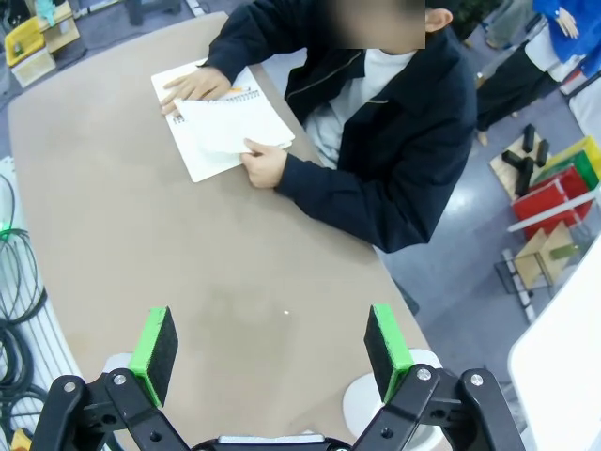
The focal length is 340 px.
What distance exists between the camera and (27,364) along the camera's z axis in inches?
21.75

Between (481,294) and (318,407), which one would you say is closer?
(318,407)

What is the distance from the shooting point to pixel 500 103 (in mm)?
1533

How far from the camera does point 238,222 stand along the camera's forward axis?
61.1cm

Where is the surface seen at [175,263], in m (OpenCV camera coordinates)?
(-0.218, 0.052, 0.569)

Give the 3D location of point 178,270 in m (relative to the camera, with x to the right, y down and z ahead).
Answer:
(-0.211, 0.063, 0.568)

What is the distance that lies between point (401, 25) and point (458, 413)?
53.4 cm

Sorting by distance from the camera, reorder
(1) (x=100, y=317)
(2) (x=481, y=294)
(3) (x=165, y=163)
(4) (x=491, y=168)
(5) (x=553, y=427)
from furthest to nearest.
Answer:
(4) (x=491, y=168) → (2) (x=481, y=294) → (5) (x=553, y=427) → (3) (x=165, y=163) → (1) (x=100, y=317)

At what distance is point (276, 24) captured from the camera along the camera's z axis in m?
0.66

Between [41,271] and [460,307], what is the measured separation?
179.7 cm

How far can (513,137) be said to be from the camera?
2132 mm

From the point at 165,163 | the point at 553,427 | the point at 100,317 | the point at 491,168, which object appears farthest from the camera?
the point at 491,168

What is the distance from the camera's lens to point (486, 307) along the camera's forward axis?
1702mm

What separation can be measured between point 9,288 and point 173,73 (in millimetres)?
636

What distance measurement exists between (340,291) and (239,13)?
0.62 metres

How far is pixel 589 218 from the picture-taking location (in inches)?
86.10

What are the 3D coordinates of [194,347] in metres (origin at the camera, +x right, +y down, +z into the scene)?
(-0.179, 0.192, 0.541)

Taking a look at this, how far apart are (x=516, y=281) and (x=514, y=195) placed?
588 mm

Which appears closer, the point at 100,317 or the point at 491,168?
the point at 100,317

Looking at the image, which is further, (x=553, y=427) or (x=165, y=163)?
(x=553, y=427)

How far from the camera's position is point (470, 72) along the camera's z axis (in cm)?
52.3

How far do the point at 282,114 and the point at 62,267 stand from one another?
1.745ft

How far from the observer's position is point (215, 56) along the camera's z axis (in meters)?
0.63
